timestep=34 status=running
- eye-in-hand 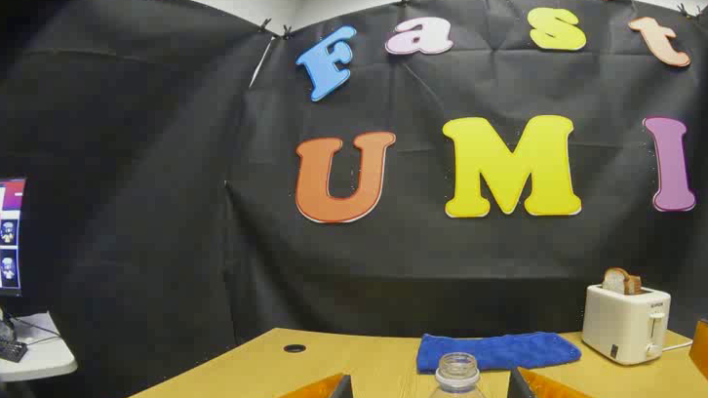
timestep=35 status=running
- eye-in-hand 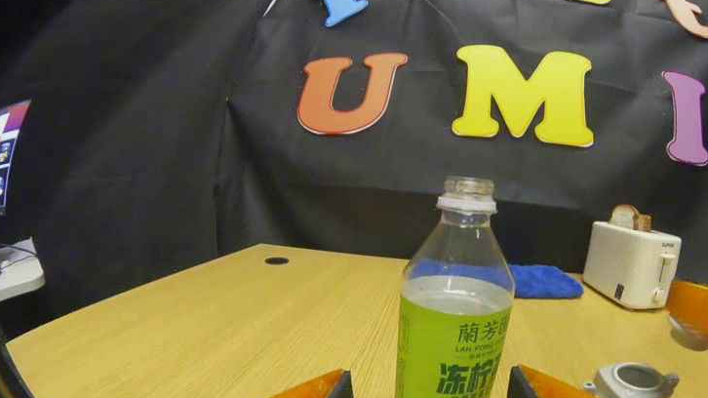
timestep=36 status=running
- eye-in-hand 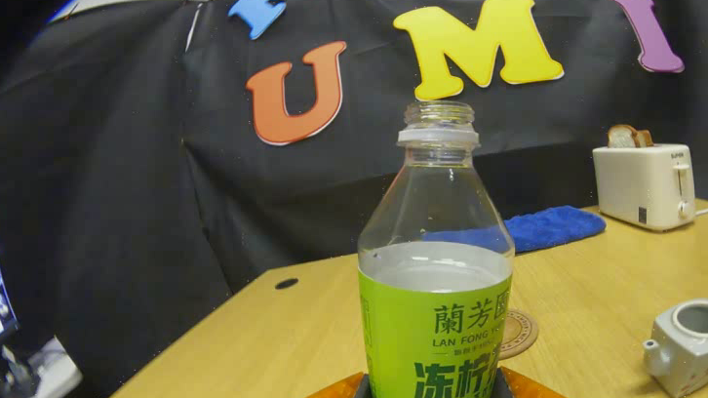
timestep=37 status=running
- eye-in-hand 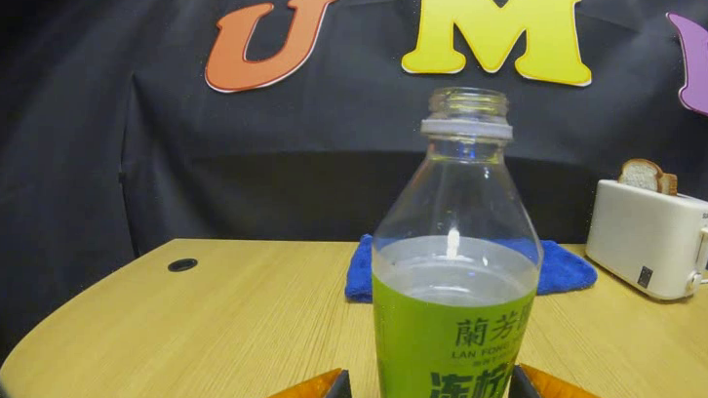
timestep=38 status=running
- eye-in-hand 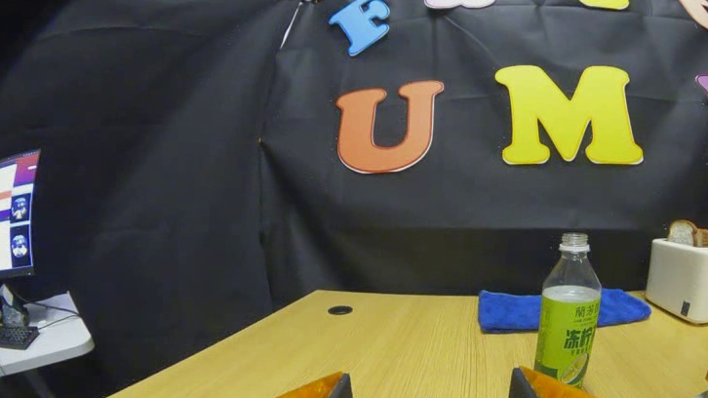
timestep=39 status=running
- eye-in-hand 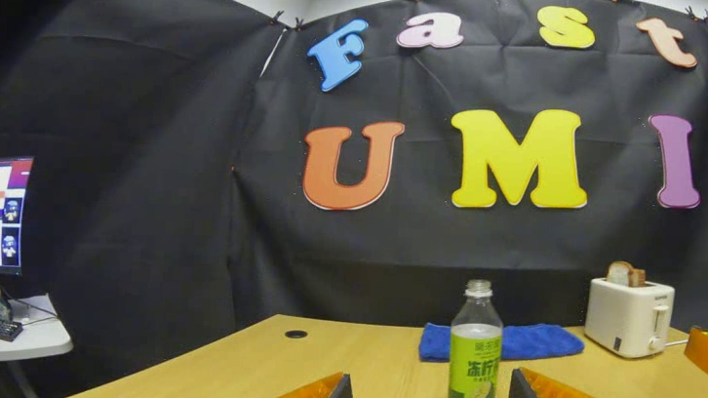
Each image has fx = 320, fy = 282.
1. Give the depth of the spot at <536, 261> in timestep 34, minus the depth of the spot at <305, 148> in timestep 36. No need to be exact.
-118 millimetres.
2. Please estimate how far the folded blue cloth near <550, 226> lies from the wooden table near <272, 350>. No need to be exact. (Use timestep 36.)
467 millimetres.
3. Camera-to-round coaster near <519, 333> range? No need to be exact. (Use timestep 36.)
209 millimetres.
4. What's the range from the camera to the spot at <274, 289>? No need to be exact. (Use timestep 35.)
452 millimetres.
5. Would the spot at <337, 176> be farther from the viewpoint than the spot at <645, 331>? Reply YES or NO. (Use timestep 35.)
YES.
